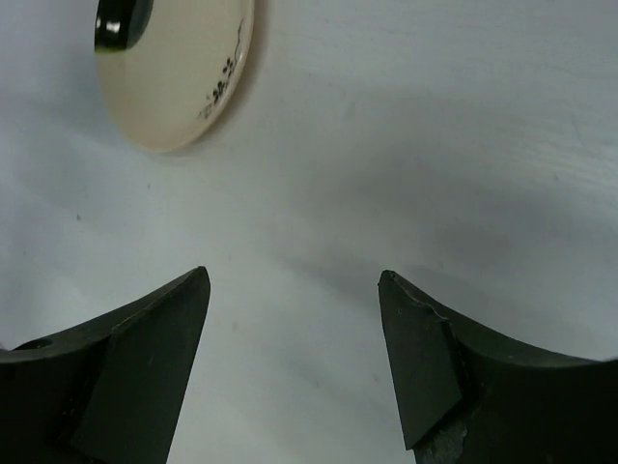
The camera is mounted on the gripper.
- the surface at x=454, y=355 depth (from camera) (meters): 0.080
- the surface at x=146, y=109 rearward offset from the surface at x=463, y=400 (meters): 0.201
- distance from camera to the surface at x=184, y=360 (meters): 0.124
